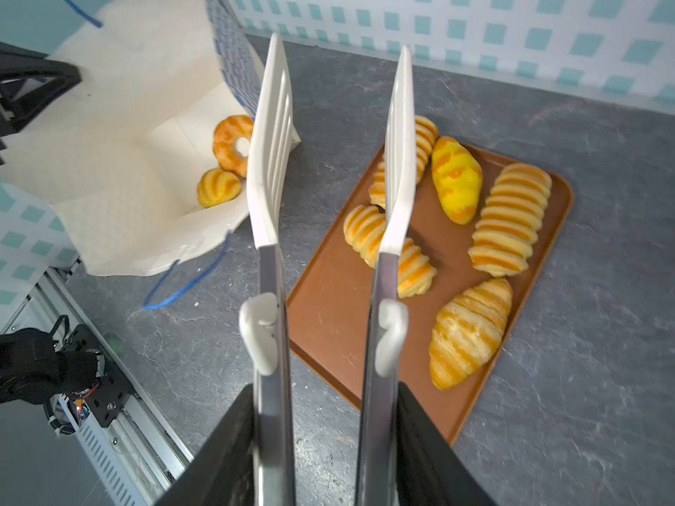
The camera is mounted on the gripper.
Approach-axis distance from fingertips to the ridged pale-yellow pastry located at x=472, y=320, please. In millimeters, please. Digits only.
184
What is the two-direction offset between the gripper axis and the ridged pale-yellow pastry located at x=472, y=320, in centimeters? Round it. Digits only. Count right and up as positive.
+17, -13
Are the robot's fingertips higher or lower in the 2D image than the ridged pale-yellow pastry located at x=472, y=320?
lower
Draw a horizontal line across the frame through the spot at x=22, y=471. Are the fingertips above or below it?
above
